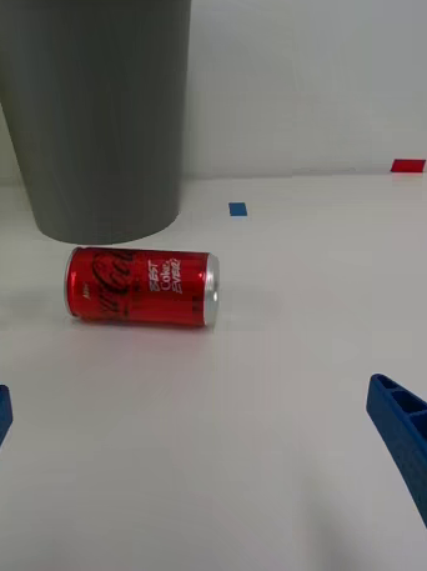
In terms of distance to the camera, which is greater: pixel x=280, y=34 or the slim red metal can at x=141, y=287?
A: the slim red metal can at x=141, y=287 B: pixel x=280, y=34
Answer:
B
please estimate depth for pixel x=220, y=442
A: 6.7 cm B: 17.2 cm C: 27.4 cm D: 10.8 cm
Answer:
C
Pixel x=179, y=220 or pixel x=75, y=16, farther from camera?
A: pixel x=75, y=16 B: pixel x=179, y=220
Answer:
B
Please tell me the depth of pixel x=343, y=529 as seen from the camera.
A: 23.4 cm B: 13.0 cm
Answer:
A
At what distance from the camera does pixel x=89, y=434 appear?
A: 27.7 cm B: 43.5 cm
Answer:
A
